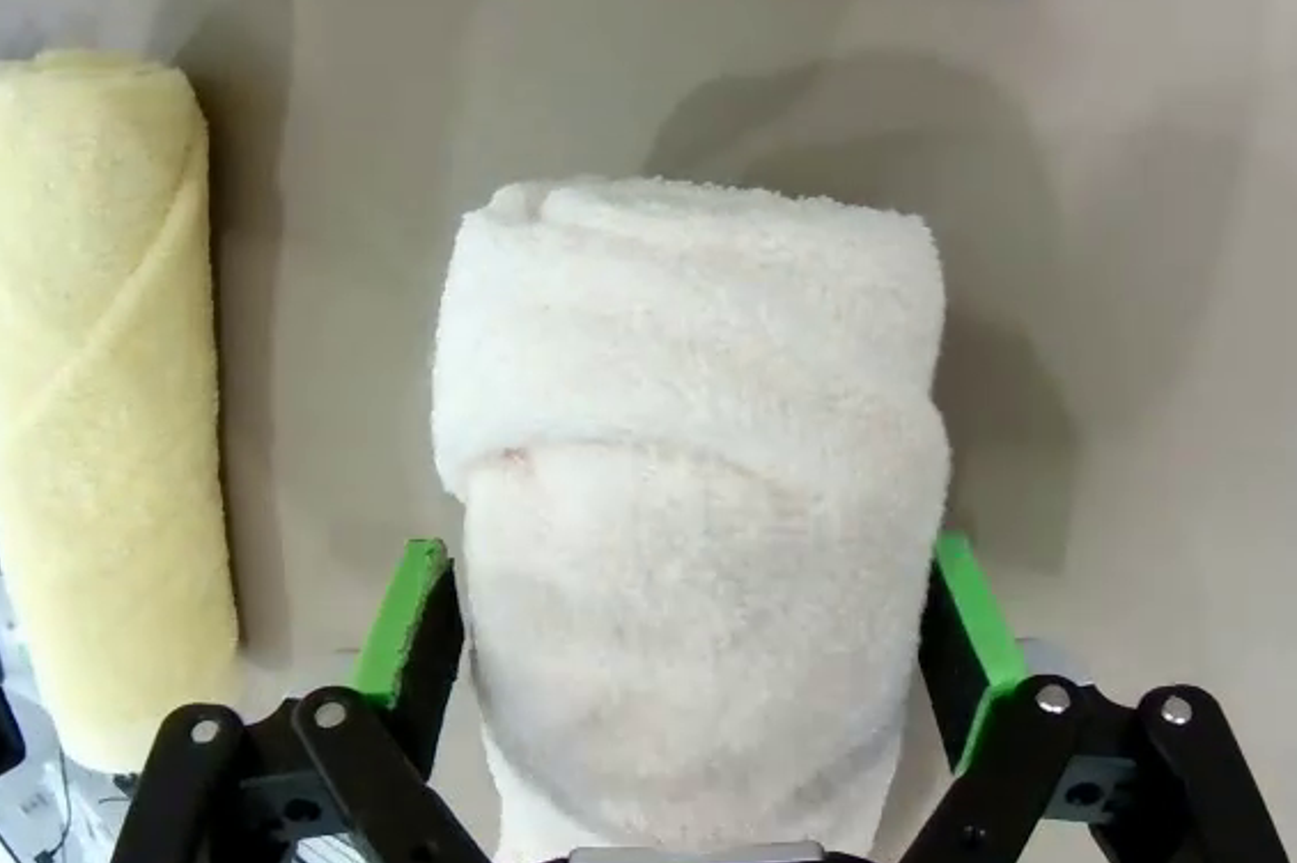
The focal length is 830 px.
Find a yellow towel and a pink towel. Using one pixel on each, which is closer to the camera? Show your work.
Yellow towel: pixel (90, 409), depth ≈ 17.1 cm
Pink towel: pixel (687, 478), depth ≈ 9.8 cm
Comparison: 9.8 < 17.1
Answer: pink towel
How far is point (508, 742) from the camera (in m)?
0.11
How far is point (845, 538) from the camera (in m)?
0.10
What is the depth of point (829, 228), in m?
0.10
